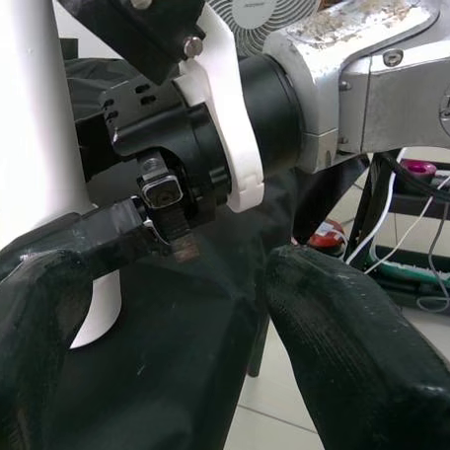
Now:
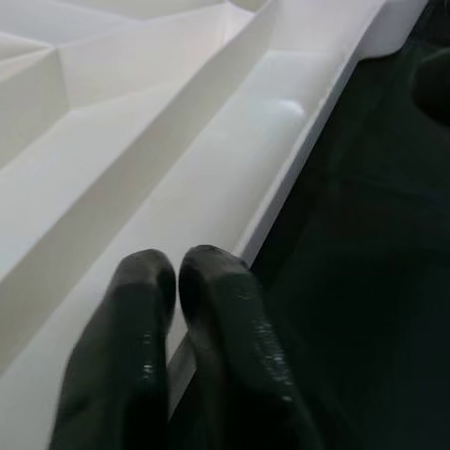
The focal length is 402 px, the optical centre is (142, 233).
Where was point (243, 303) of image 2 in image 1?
on the gripper
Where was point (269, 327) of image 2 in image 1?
on the gripper
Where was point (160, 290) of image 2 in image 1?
on the gripper
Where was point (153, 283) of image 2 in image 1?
on the gripper
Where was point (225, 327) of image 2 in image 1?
on the gripper
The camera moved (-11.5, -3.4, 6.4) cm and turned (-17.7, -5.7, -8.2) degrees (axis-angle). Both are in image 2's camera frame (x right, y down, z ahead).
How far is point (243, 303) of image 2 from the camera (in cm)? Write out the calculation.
Match in image 1: it moves with the camera, so can't triangulate
Depth ~ 6.8 cm
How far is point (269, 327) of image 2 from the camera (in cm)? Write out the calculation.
Match in image 1: it moves with the camera, so can't triangulate
Depth ~ 6.3 cm
